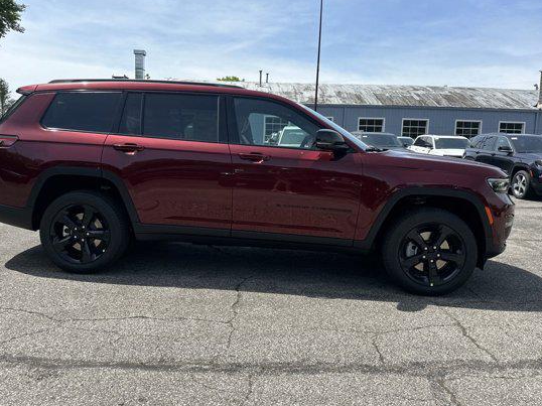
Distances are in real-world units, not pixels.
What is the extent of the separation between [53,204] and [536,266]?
5.29 meters

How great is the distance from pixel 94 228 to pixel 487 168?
3.74 m

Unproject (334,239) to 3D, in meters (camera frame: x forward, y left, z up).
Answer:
(3.99, -0.58, -0.33)

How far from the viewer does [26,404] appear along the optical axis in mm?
2209

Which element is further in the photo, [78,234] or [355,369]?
[78,234]

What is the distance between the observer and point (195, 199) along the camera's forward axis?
13.1ft

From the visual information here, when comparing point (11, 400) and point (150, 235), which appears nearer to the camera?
point (11, 400)

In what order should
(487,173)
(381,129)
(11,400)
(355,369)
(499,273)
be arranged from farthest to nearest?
(381,129) → (499,273) → (487,173) → (355,369) → (11,400)

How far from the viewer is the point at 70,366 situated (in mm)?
2581

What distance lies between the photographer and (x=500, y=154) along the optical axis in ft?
38.5

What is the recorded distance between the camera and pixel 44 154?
13.4ft

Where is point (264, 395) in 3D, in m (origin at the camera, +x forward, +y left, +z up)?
(2.39, 0.04, -1.04)

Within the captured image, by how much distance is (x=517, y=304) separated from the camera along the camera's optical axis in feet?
12.8

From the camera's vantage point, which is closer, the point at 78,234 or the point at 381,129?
the point at 78,234

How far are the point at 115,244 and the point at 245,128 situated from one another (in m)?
1.67

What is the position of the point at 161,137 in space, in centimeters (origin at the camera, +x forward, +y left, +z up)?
(408, 104, 63)

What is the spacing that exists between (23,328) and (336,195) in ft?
8.73

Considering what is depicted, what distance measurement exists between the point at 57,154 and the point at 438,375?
366 centimetres

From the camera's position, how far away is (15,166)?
13.5 feet

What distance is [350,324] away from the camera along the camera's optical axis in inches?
130

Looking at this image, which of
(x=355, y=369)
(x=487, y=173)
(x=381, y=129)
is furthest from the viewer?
(x=381, y=129)

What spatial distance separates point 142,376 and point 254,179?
1945 mm

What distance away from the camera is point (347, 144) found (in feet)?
12.9
